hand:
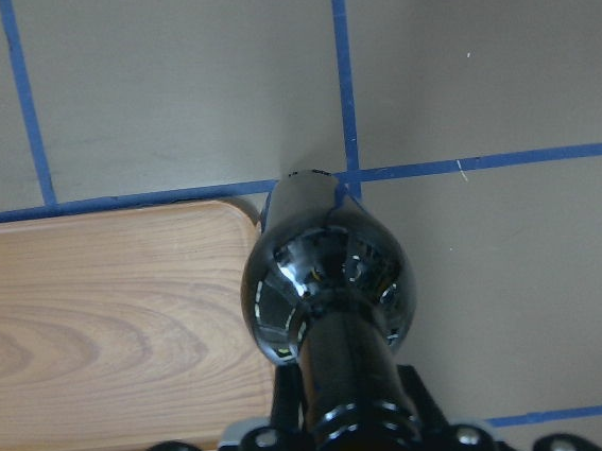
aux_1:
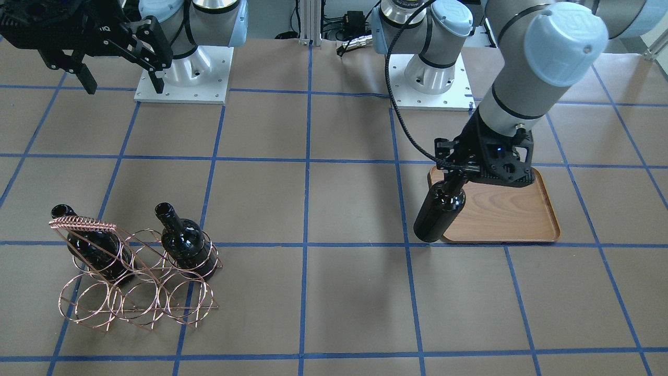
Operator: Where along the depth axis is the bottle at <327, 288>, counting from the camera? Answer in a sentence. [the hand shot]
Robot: It's roughly 18.1 cm from the lens.
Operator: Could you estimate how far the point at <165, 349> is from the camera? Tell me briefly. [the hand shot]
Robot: 42.4 cm.
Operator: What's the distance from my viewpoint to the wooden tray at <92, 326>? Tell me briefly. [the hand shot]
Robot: 41.8 cm, roughly.
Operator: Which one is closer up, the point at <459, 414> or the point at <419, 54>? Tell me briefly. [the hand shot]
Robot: the point at <419, 54>
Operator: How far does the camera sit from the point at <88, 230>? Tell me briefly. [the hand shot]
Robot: 39.8 cm.
